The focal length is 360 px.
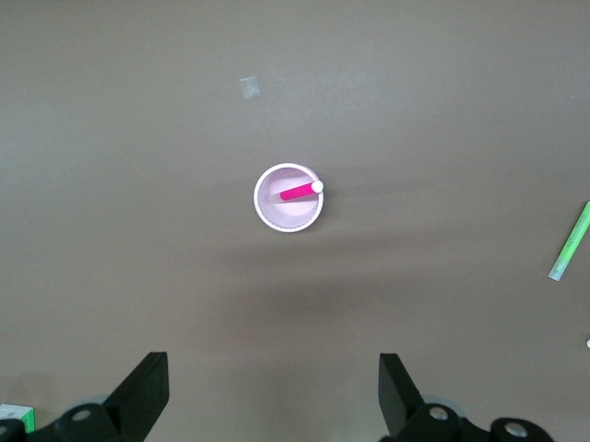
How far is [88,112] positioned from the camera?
563mm

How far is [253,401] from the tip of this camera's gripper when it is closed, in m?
0.537

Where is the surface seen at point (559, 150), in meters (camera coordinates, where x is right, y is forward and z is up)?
(0.384, 0.520, 0.110)

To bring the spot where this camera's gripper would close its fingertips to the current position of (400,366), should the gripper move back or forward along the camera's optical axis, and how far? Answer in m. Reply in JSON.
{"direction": "back", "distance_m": 0.031}

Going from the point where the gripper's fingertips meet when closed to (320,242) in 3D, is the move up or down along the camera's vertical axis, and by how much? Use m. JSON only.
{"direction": "up", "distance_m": 0.034}

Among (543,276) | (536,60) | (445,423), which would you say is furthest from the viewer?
(543,276)

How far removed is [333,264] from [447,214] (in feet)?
0.635

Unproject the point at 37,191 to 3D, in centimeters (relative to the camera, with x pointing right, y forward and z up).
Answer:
(-43.6, 59.2, 5.5)

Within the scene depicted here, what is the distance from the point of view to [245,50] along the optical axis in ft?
1.733

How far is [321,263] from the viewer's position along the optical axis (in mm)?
578

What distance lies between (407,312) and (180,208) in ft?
1.334

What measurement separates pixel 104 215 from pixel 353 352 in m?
0.475

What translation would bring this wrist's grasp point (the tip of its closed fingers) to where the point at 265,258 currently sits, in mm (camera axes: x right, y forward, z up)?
(-42, 419, 8)

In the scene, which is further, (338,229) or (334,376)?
(334,376)

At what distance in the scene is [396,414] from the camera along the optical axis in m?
0.122

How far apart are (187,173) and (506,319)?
1.850 ft

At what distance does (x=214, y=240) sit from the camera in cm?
58.5

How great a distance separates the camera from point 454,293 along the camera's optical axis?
22.46 inches

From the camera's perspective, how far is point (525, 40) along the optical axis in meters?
0.497

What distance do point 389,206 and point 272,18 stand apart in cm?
32.8

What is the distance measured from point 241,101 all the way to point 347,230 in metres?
0.257

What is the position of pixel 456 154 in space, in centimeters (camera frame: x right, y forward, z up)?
(23.8, 53.2, 10.6)

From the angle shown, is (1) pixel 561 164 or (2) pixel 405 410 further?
(1) pixel 561 164

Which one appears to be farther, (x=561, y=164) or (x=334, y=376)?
(x=334, y=376)

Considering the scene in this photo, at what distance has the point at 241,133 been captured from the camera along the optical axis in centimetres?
55.1

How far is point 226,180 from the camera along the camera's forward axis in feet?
1.855

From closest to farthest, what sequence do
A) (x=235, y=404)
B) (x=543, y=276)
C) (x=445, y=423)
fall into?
(x=445, y=423), (x=543, y=276), (x=235, y=404)
